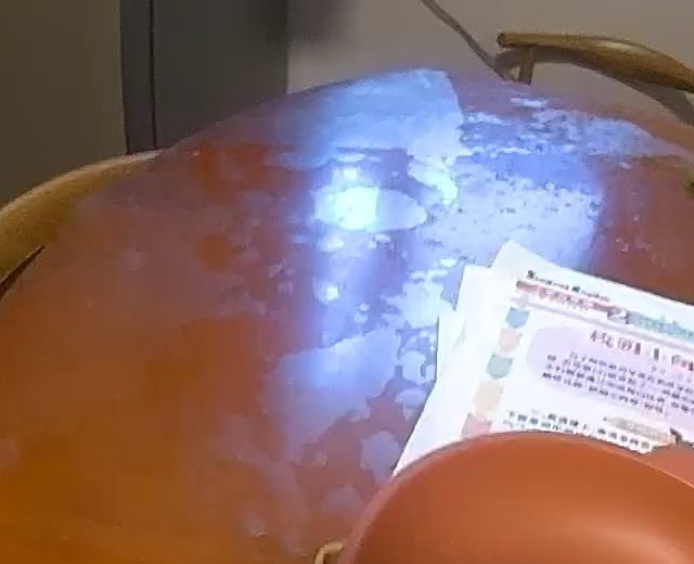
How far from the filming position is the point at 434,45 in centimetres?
132.3

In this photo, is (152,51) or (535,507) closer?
(535,507)

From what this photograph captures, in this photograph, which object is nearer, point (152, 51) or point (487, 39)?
point (152, 51)

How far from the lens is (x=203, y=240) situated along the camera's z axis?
0.341 meters

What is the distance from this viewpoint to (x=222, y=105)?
43.01 inches

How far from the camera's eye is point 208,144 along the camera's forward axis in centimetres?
46.2

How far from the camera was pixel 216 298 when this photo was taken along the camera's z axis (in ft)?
0.970

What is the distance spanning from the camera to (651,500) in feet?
0.530

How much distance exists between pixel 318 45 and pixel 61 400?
1.251 metres

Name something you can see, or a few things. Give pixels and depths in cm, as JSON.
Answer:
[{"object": "round wooden table", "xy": [106, 445], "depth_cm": 21.7}]

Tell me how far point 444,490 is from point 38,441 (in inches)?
5.86

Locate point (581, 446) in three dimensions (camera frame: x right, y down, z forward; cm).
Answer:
(6.3, 4.3, 16.9)

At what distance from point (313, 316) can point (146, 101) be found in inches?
25.86

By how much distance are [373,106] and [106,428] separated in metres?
0.395

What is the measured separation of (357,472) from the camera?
209 millimetres

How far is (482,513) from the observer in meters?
0.161

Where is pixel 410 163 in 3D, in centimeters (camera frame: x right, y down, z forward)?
(4.0, -8.0, 44.5)

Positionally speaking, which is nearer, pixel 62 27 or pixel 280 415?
pixel 280 415
